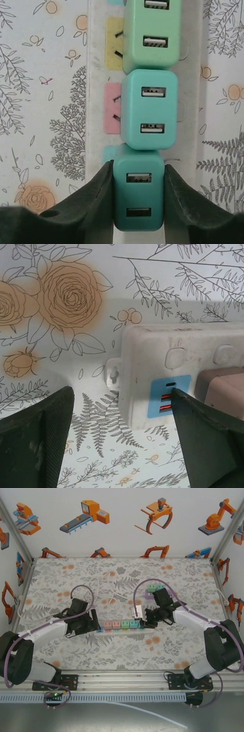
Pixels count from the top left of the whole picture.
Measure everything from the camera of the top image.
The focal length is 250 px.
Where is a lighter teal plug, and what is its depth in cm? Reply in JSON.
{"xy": [150, 109], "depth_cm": 12.4}
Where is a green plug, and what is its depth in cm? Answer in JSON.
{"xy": [153, 27], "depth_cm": 12.0}
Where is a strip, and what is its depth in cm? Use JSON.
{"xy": [189, 106], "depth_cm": 18.9}
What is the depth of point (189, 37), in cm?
18.4
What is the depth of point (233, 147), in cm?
21.4
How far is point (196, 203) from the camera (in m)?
0.086
